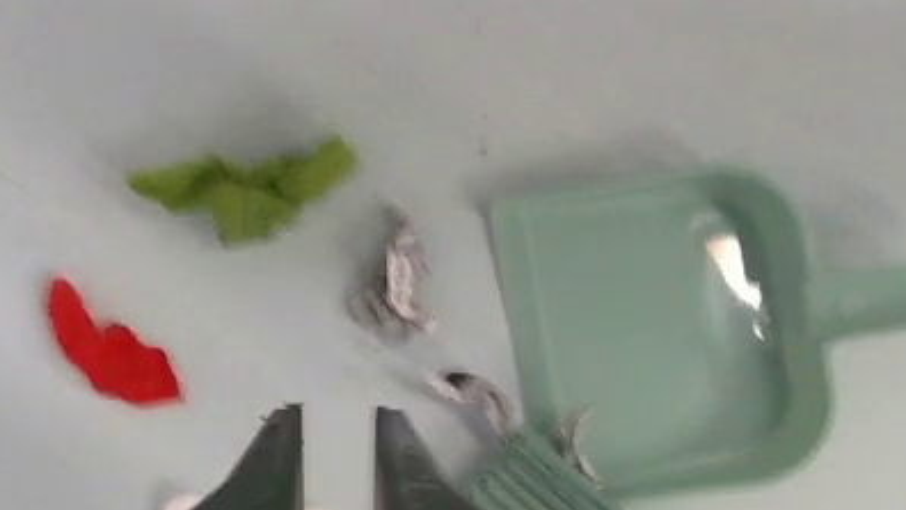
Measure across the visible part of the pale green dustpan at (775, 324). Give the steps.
Actual size ≈ 13.0 cm
Opposite edges: (756, 176), (795, 466)
Apparent size = √((795 - 756)² + (466 - 176)²) = 293 px
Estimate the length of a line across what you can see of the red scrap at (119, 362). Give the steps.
Actual size ≈ 7.5 cm
Opposite edges: (48, 310), (173, 402)
Apparent size = √((173 - 48)² + (402 - 310)²) = 155 px
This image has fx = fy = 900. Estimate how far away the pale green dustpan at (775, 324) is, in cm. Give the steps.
Depth = focal length · actual size / apparent size = 900 · 13.0 / 293 = 39.9 cm
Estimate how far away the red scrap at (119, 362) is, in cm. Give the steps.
Depth = focal length · actual size / apparent size = 900 · 7.5 / 155 = 43.5 cm
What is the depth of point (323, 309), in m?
0.42
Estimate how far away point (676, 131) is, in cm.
40.6
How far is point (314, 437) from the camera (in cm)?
42.0
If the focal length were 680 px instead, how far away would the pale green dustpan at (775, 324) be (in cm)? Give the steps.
Depth = focal length · actual size / apparent size = 680 · 13.0 / 293 = 30.2 cm
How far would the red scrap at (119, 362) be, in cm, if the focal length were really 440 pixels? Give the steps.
Depth = focal length · actual size / apparent size = 440 · 7.5 / 155 = 21.3 cm
